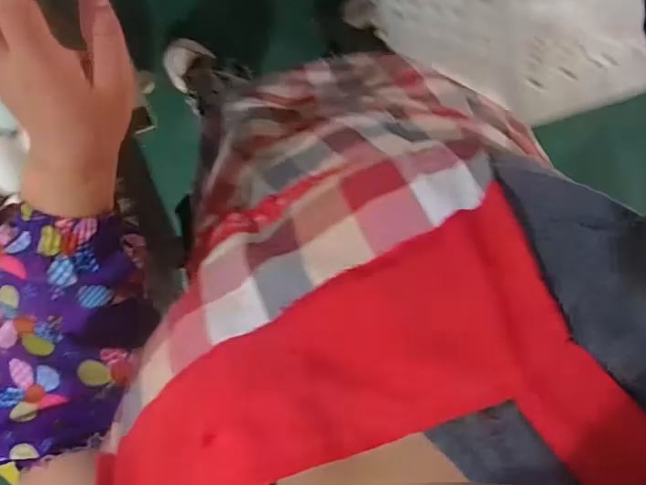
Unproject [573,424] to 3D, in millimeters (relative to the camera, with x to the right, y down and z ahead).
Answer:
(80, 56, 156)

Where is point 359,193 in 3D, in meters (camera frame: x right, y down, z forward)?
(0.016, -0.021, 0.254)

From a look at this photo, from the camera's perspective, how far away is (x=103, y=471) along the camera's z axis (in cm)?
26.0

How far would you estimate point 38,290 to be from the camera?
28.5 cm

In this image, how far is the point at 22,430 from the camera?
298mm

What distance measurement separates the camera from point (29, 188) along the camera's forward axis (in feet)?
0.921

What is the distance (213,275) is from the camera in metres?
0.274

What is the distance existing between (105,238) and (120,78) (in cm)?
9.8

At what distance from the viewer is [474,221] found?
0.214 metres

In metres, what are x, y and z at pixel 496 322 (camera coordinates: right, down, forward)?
(0.061, 0.028, 0.187)

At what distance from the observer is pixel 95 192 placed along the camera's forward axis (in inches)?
11.49

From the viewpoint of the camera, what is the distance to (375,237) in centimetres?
23.5

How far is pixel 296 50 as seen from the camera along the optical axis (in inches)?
45.68
